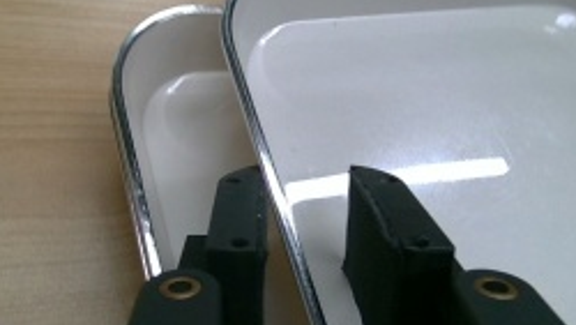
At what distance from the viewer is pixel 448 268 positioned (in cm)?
7.2

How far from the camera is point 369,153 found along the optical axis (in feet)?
0.46

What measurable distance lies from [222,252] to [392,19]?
0.13 m

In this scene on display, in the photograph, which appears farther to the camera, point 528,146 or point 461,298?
point 528,146

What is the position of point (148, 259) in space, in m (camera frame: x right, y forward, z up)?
(-0.031, 0.109, -0.022)

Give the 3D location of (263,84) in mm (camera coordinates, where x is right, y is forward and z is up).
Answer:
(-7, 148, 23)

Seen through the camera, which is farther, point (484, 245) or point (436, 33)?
point (436, 33)

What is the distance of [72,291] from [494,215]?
4.22 inches

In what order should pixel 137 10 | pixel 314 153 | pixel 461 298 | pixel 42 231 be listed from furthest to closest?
pixel 137 10 > pixel 314 153 > pixel 42 231 > pixel 461 298

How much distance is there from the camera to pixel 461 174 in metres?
0.14

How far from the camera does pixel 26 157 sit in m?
0.12

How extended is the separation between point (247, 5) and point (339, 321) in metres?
0.09

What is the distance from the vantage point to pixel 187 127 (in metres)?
0.14

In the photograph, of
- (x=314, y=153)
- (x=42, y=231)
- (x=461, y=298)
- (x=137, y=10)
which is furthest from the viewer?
(x=137, y=10)

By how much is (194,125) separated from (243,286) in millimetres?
73

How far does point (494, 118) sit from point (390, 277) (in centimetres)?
10.0

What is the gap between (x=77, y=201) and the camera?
0.397ft

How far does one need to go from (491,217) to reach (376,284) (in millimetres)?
64

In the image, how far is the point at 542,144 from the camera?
0.507 ft

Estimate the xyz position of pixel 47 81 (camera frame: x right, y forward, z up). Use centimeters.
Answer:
(-6.7, 13.6, 2.2)

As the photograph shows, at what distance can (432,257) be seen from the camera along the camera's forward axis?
72mm

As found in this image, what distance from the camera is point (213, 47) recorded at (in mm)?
146

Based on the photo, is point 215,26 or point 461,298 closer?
point 461,298
